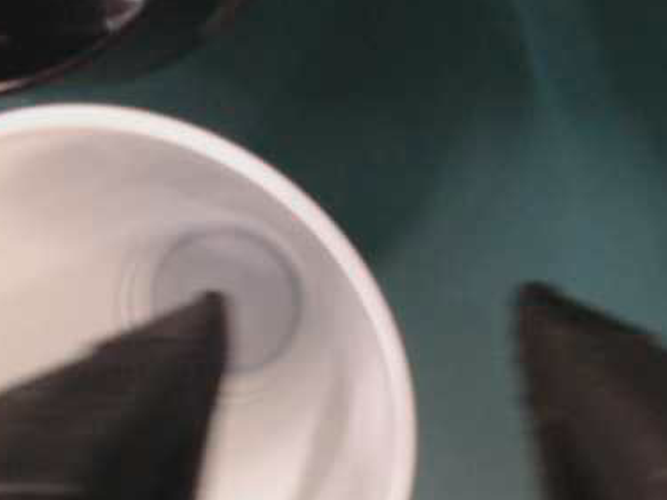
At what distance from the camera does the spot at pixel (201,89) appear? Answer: 214 mm
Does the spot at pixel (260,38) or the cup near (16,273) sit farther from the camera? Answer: the spot at pixel (260,38)
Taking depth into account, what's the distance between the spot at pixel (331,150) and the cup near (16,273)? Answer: 62 mm
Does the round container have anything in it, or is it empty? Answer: It looks empty.
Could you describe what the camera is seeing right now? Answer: The view looks down into a pale, round container like a cup, resting over a dark teal surface. Two blurry dark gripper fingers reach in from the bottom corners, and part of a shiny black object shows at the top left. The picture is rather blurry overall.
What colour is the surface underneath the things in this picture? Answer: Dark teal green.
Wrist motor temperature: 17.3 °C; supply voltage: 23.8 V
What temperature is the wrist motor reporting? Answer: 17.3 °C
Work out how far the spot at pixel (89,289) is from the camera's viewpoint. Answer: 207 mm
